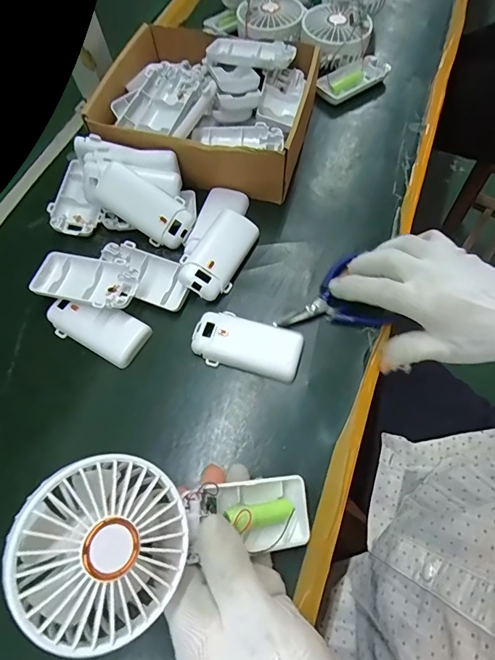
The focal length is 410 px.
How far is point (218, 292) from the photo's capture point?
373 millimetres

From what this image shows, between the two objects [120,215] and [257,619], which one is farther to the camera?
[120,215]

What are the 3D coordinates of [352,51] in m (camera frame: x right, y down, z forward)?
(0.128, -0.340, 0.495)

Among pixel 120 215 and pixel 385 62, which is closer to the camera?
pixel 120 215

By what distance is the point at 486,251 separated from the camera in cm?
124.9

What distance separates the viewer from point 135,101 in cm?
42.7

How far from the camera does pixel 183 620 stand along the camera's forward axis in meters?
0.226

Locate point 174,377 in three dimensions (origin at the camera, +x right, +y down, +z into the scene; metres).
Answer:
(-0.063, 0.041, 0.350)

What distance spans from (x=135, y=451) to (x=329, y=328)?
0.641 feet

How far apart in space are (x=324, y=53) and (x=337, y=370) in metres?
0.399

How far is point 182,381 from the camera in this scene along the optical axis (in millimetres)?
349

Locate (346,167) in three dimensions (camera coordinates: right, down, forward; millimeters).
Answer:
(111, -182, 453)

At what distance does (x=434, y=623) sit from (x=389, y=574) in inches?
2.51

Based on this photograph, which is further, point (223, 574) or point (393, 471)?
point (393, 471)

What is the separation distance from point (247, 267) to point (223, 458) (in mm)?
178

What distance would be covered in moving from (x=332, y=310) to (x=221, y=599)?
23.8 cm

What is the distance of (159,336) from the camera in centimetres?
36.5

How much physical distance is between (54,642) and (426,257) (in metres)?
0.348

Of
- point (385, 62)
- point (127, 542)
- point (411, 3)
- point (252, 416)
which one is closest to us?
point (127, 542)

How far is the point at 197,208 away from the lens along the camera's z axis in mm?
421

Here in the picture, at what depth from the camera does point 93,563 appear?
19.6cm

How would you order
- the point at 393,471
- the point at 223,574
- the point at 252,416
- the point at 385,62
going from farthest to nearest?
the point at 385,62 > the point at 393,471 > the point at 252,416 > the point at 223,574

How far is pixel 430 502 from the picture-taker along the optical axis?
1.176 ft
